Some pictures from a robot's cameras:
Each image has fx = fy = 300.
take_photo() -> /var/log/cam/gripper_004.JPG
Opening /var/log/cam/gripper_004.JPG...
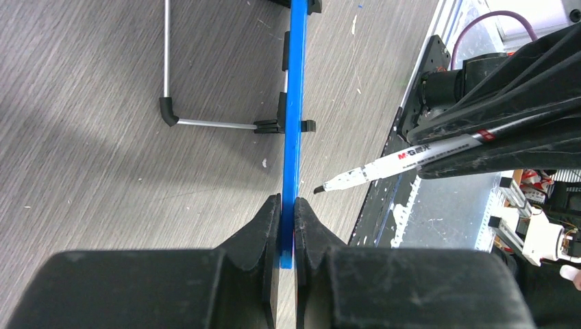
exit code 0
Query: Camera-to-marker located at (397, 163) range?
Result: 0.141 m.
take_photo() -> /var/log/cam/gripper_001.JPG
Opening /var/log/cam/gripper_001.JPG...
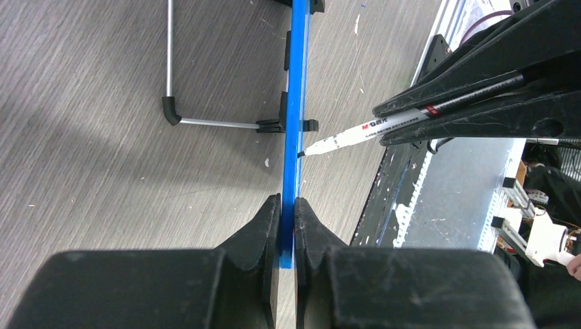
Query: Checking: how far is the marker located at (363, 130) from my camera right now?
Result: 0.174 m.
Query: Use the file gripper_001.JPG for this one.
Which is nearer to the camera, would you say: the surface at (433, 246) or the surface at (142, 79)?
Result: The surface at (142, 79).
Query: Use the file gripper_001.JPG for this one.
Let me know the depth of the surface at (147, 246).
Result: 0.273 m.
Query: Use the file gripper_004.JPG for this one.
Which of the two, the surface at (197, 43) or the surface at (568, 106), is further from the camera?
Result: The surface at (197, 43).
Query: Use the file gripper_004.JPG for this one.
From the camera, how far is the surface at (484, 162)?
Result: 0.124 m.
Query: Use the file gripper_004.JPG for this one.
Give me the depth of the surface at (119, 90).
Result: 0.247 m.
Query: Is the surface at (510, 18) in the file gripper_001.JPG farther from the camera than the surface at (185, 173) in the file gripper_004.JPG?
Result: No.
